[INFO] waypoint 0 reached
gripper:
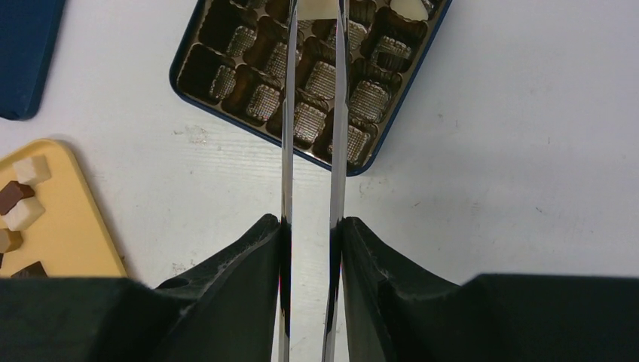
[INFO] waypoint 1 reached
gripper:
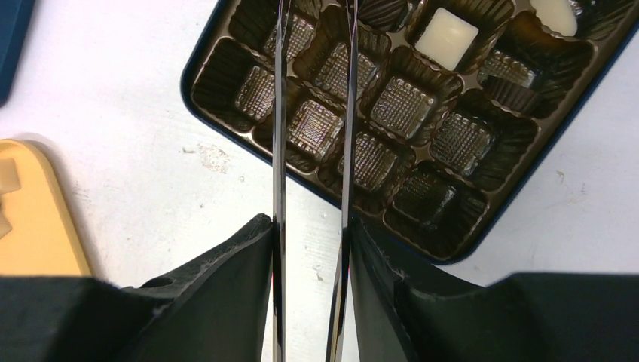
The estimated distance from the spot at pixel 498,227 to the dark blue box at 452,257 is 0.07 m.
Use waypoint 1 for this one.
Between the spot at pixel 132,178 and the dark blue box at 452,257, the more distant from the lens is the spot at pixel 132,178.
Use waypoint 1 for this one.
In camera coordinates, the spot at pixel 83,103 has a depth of 0.26 m.
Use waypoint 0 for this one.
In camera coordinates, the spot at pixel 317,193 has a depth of 0.32 m.
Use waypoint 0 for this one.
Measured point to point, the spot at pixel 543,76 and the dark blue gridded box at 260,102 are 0.26 m apart.
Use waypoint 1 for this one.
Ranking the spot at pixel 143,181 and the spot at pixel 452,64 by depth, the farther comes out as the spot at pixel 143,181.
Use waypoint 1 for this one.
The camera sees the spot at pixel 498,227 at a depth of 0.22 m.
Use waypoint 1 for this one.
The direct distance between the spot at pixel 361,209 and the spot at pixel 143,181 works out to 0.18 m.
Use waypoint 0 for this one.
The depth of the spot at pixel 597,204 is 0.28 m.
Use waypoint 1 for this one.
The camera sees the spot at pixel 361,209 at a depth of 0.18 m.
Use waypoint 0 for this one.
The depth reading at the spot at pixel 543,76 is 0.28 m.
